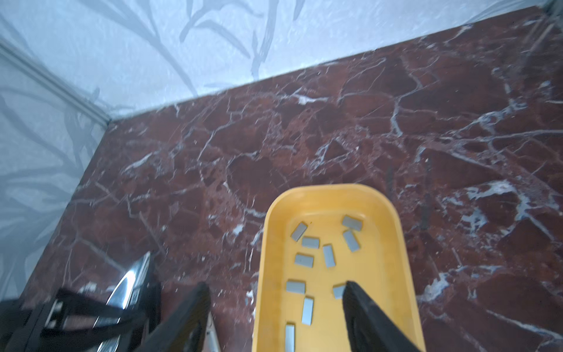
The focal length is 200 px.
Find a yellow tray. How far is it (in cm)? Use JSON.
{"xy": [376, 267], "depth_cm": 26.5}
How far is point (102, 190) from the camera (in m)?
0.534
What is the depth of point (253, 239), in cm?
34.1
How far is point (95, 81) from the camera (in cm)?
60.3
